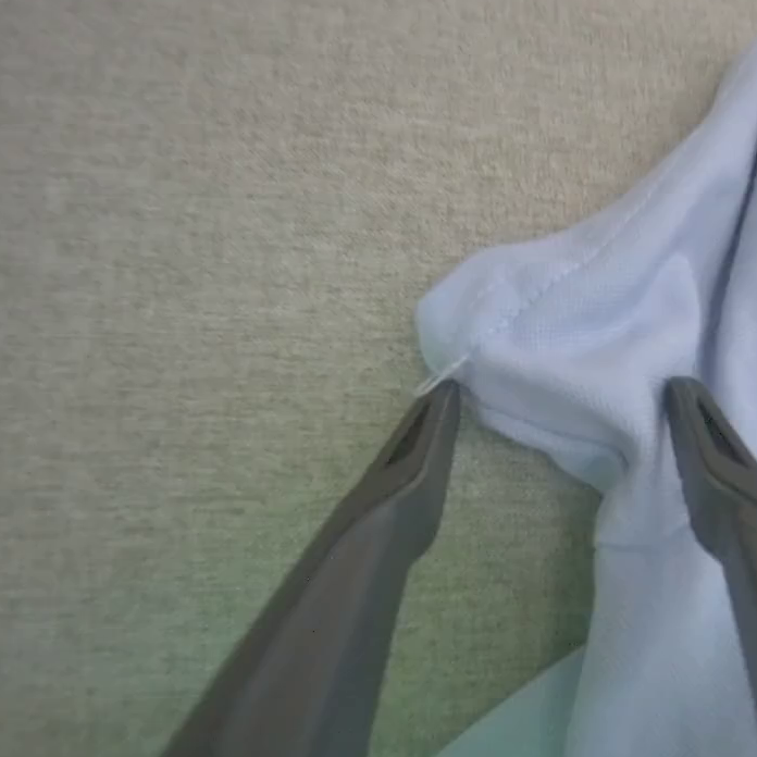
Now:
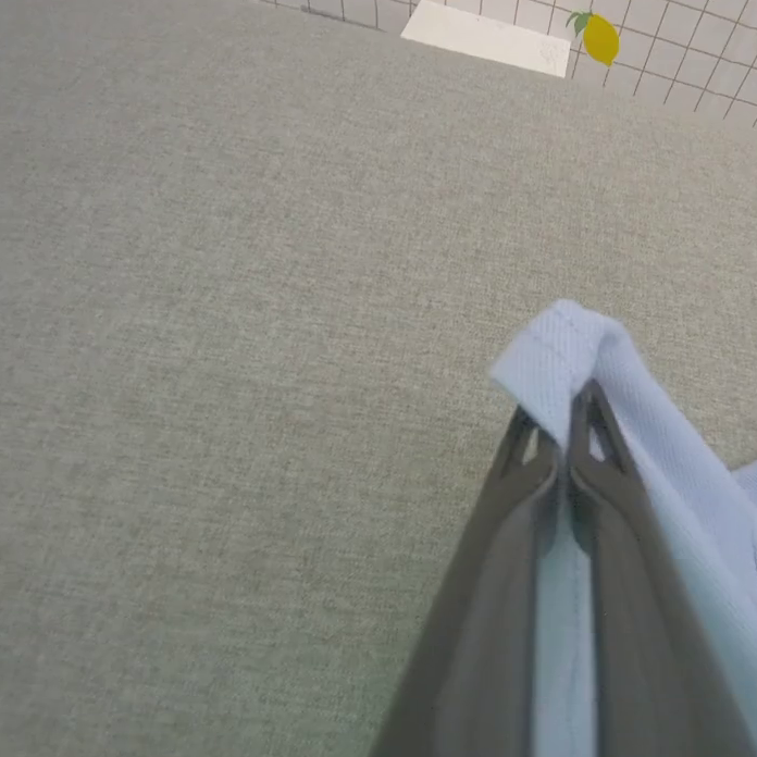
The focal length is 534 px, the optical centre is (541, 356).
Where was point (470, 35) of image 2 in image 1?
out of view
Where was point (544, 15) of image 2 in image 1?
out of view
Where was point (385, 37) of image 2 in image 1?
out of view
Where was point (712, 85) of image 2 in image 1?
out of view
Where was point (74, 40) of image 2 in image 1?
out of view
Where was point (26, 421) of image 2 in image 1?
out of view
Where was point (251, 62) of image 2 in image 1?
out of view
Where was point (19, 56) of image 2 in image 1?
out of view
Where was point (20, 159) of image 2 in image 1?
out of view
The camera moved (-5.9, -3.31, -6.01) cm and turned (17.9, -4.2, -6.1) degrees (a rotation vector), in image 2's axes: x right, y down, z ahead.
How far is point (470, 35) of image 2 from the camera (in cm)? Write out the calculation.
Match in image 1: out of view, so can't triangulate
Depth: about 70.8 cm
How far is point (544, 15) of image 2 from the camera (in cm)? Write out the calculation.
Match in image 1: out of view, so can't triangulate
Depth: about 72.5 cm
